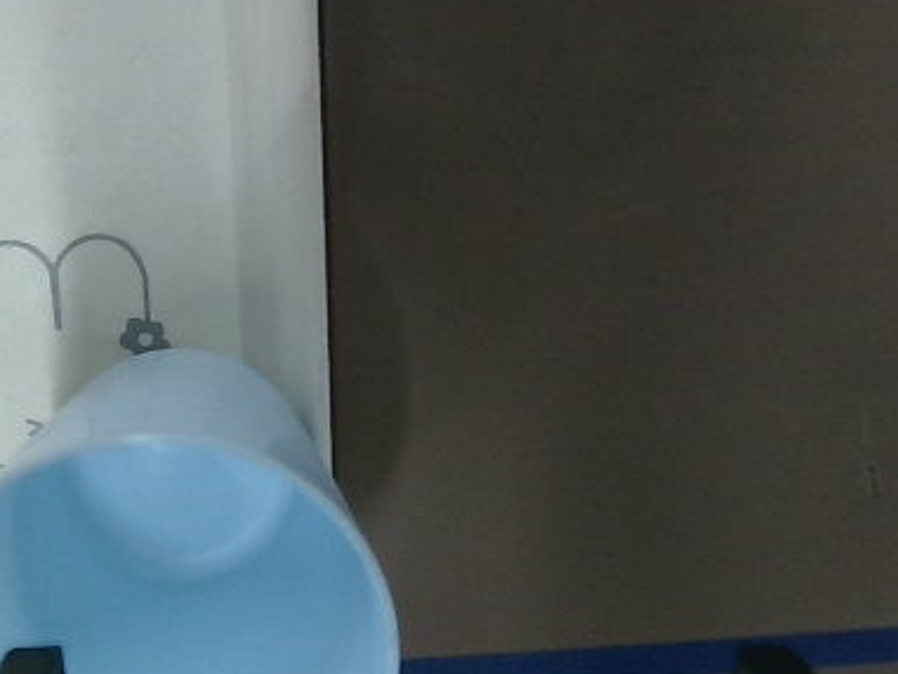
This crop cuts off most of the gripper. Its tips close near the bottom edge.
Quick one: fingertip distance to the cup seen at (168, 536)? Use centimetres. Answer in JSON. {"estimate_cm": 10.3}
